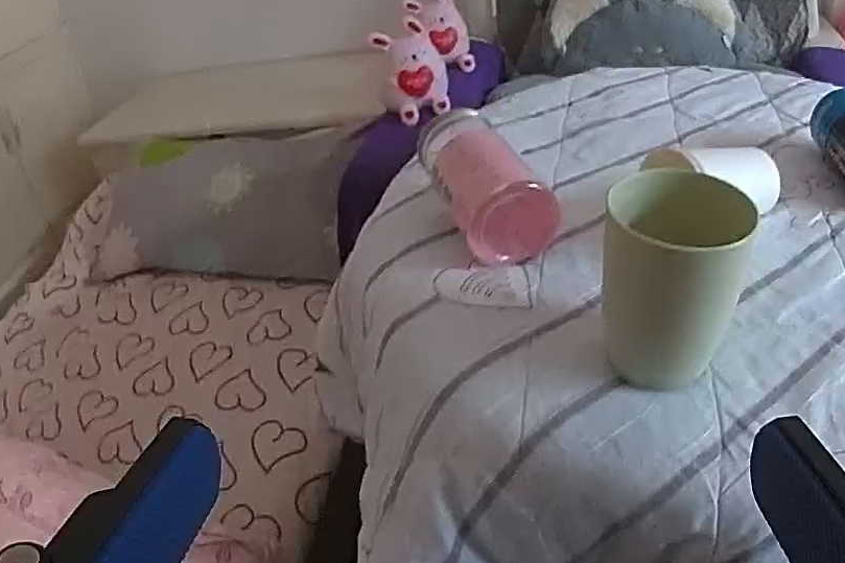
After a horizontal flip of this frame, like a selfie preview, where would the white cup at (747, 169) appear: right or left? left
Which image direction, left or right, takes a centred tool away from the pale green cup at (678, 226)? left
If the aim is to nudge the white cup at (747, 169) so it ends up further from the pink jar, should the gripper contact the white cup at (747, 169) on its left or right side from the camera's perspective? left
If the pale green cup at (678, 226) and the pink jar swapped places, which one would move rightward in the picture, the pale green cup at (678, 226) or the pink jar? the pink jar
